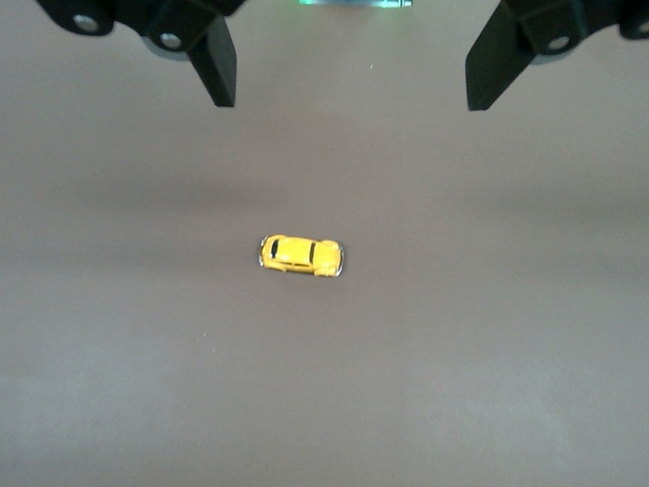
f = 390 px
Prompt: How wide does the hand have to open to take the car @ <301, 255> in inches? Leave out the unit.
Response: 1.7

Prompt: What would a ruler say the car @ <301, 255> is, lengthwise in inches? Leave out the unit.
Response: 4.3

